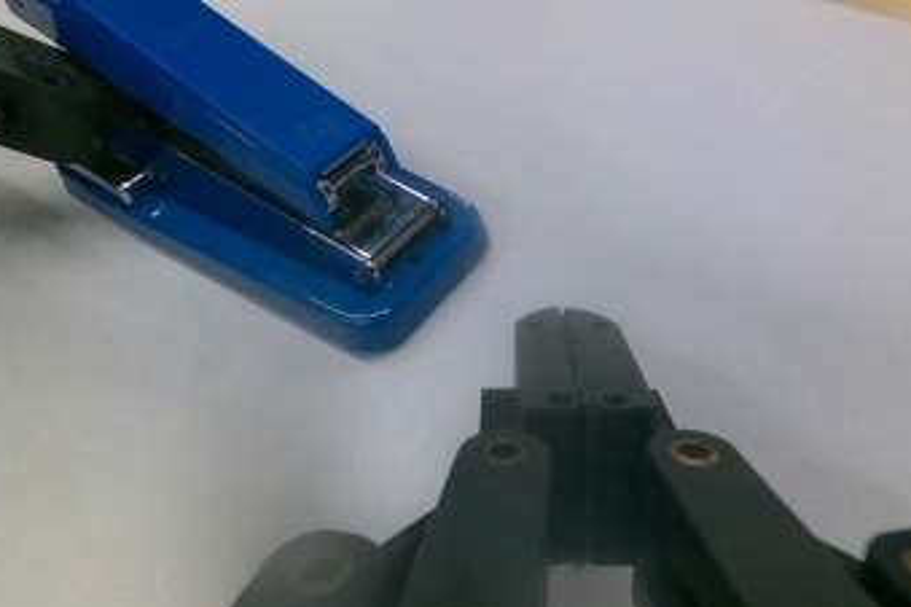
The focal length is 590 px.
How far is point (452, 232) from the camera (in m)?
0.145
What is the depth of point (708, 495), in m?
0.060
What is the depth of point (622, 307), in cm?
14.3
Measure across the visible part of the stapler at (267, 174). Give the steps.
Real size ≈ 13.1 cm
Opposite edges: (21, 35), (456, 281)
Apparent size = √((456 - 21)² + (281 - 35)²) = 500 px
